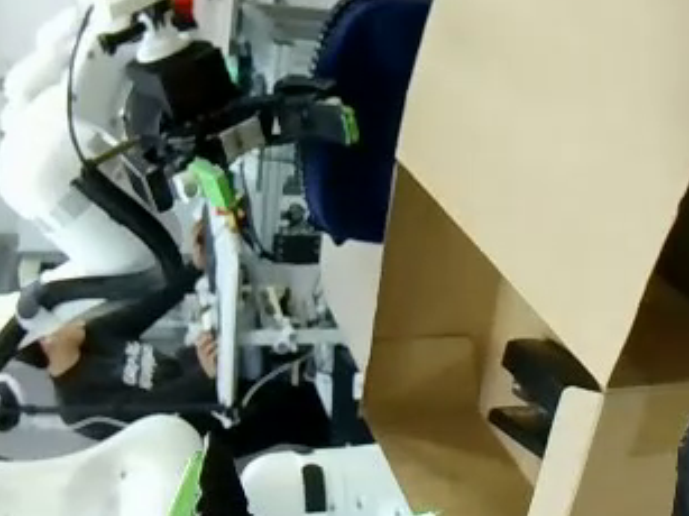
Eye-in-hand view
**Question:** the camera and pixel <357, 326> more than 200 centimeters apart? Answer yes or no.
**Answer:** no

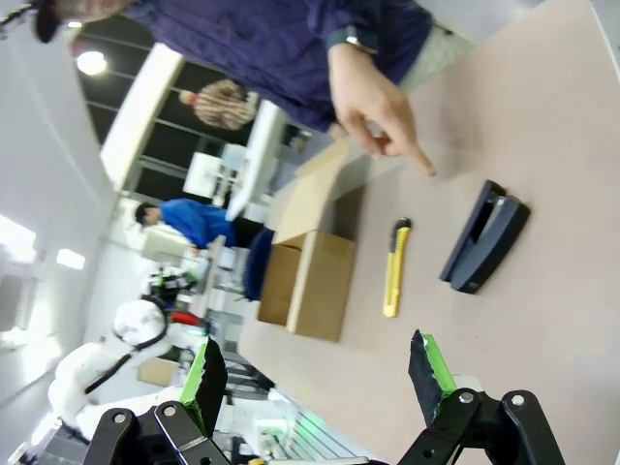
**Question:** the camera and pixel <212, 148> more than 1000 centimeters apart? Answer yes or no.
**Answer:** no

